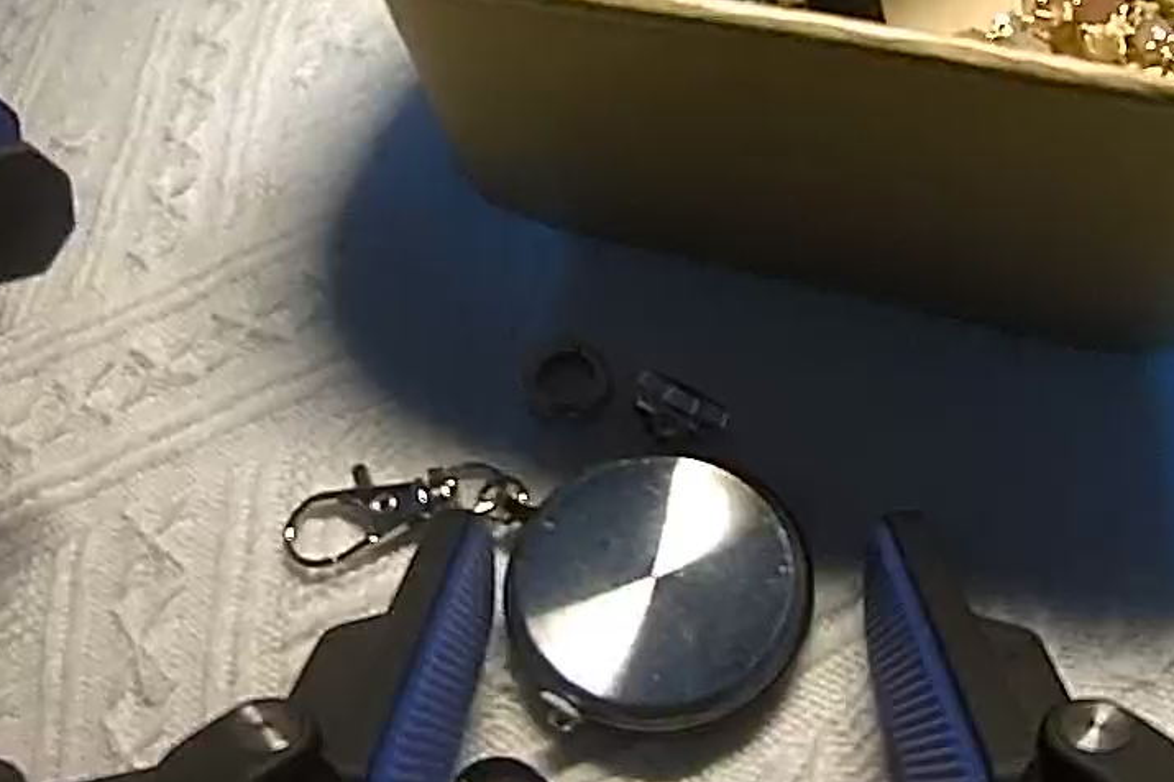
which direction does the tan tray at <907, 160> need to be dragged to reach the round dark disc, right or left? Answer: left
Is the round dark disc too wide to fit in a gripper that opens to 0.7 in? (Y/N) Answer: Y
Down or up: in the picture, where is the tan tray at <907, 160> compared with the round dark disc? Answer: up
